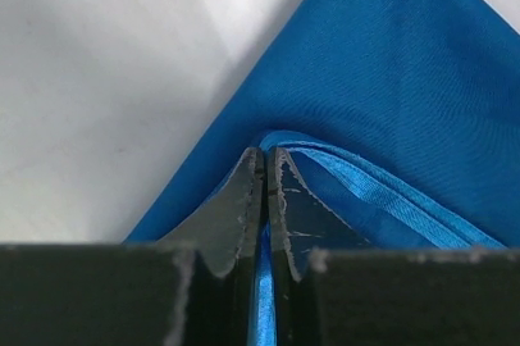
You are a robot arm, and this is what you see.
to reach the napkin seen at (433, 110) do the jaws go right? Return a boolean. True
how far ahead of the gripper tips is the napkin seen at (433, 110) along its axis 3.6 centimetres.
